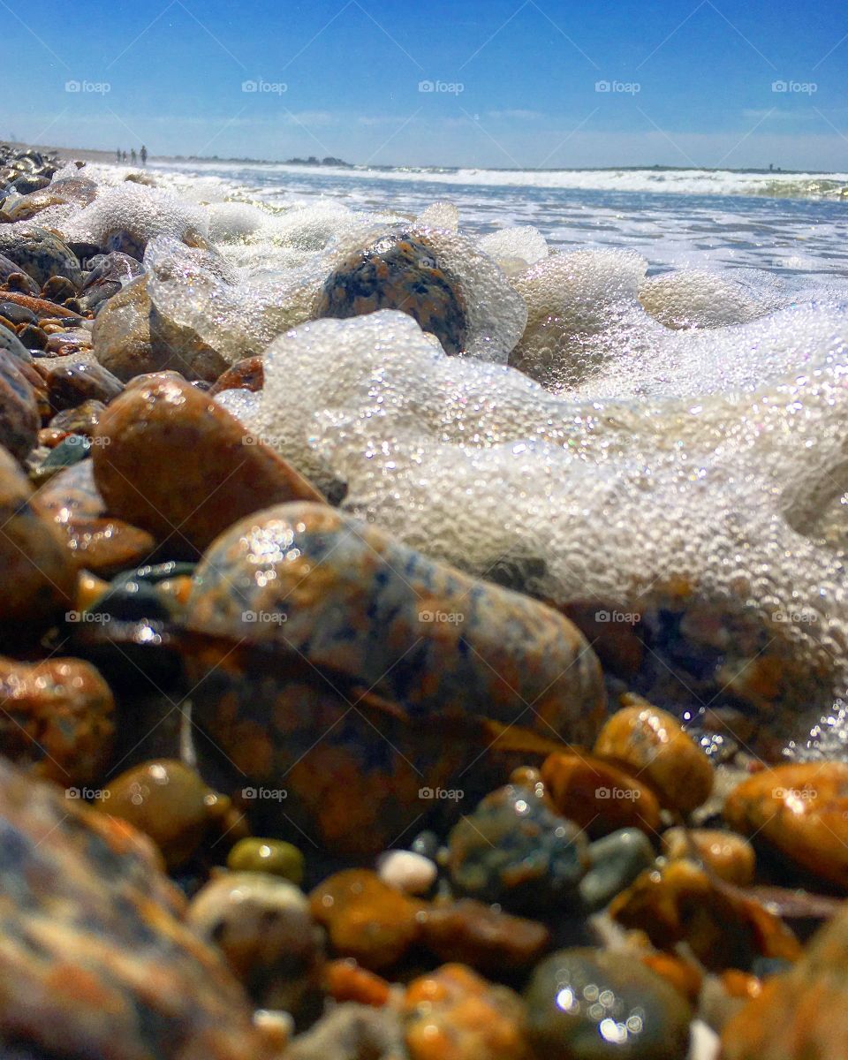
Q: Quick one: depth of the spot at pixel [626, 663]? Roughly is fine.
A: 39 cm
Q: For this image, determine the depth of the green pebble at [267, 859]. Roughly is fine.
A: 29 cm
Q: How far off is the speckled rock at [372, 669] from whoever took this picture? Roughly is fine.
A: 31 cm
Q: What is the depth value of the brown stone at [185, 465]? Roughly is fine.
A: 38 cm
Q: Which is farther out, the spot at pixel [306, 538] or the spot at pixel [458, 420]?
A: the spot at pixel [458, 420]
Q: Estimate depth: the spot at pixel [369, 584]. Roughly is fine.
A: 31 cm
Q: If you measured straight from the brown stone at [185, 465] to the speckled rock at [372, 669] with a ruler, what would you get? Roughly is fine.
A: 11 cm
